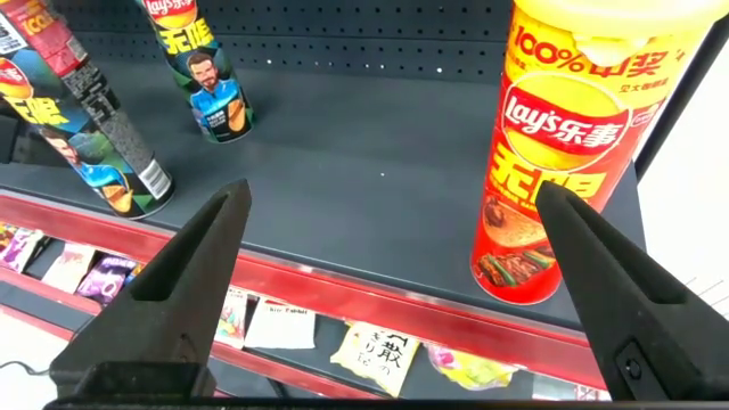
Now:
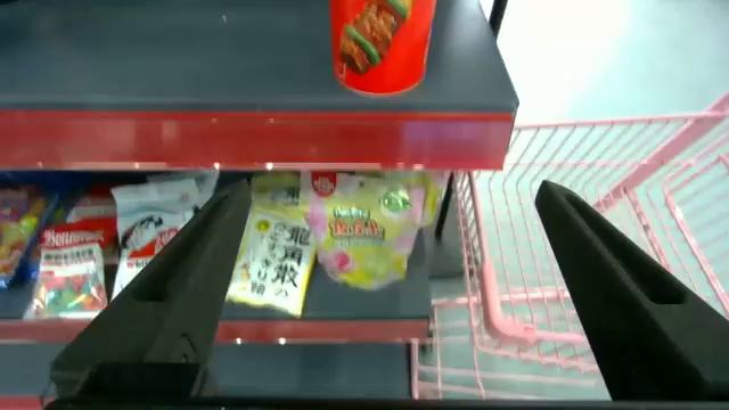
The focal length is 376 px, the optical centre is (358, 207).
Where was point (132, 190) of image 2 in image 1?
hidden
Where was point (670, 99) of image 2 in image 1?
out of view
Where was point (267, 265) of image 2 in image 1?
[375, 340]
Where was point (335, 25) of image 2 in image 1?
[479, 247]
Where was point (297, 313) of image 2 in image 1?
[395, 393]
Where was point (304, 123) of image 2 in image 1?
[437, 312]
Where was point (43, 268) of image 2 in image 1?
hidden
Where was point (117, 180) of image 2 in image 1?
hidden
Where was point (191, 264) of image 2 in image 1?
on the gripper
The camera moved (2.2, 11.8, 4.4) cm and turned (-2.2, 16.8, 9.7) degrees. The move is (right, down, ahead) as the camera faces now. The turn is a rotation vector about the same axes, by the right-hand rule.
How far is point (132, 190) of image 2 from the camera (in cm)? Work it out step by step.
In image 1: hidden, so can't triangulate
Depth by eye ≈ 65.1 cm
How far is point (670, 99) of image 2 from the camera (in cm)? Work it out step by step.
In image 1: out of view, so can't triangulate
Depth by eye ≈ 181.3 cm
